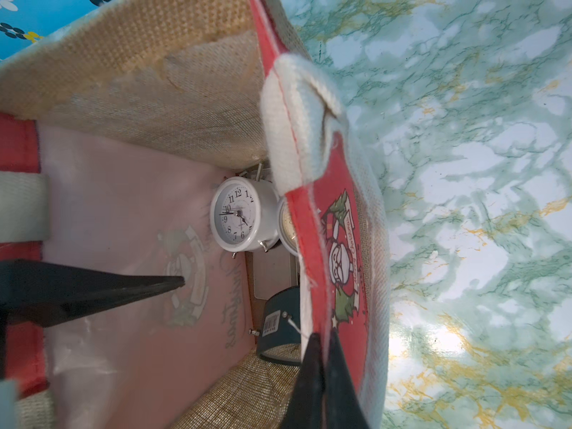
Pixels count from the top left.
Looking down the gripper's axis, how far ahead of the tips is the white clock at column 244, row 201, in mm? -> About 193 mm.
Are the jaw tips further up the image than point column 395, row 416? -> Yes.
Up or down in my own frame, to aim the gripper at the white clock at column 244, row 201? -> Down.
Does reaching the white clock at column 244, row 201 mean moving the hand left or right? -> Left.
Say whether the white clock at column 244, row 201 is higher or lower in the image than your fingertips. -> Higher.
